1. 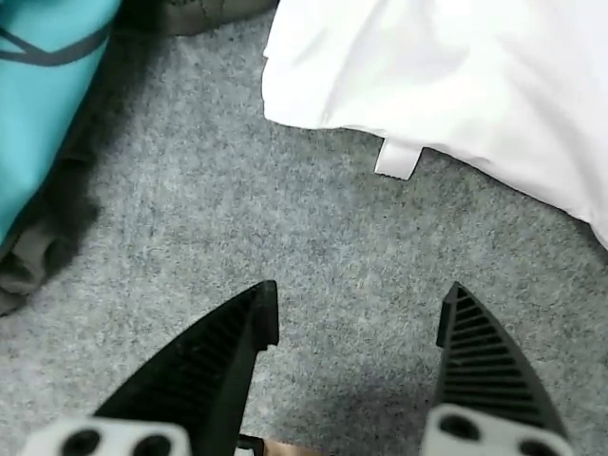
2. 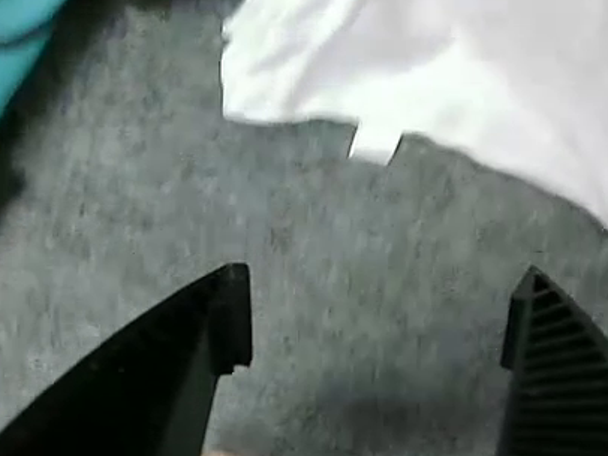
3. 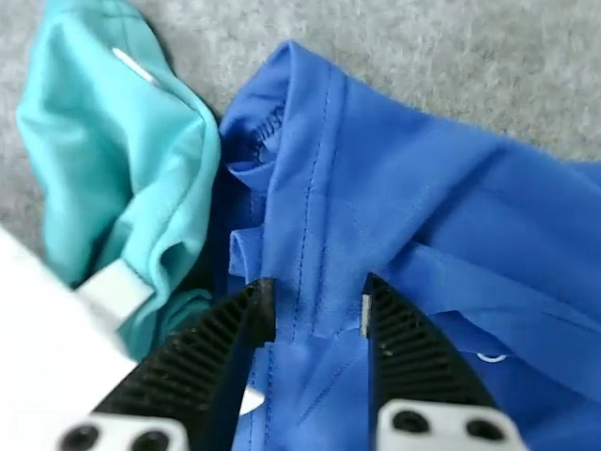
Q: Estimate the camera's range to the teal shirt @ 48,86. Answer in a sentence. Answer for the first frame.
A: The z-distance from the camera to the teal shirt @ 48,86 is 5.2 inches.
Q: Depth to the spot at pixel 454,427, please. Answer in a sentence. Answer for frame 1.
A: The spot at pixel 454,427 is at a depth of 2.8 inches.
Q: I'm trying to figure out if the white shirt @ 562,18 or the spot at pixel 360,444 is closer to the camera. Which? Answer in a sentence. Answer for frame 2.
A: Out of the white shirt @ 562,18 and the spot at pixel 360,444, closest to the camera is the white shirt @ 562,18.
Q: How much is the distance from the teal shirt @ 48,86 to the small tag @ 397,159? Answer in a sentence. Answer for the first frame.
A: The distance from the teal shirt @ 48,86 to the small tag @ 397,159 is 4.9 inches.
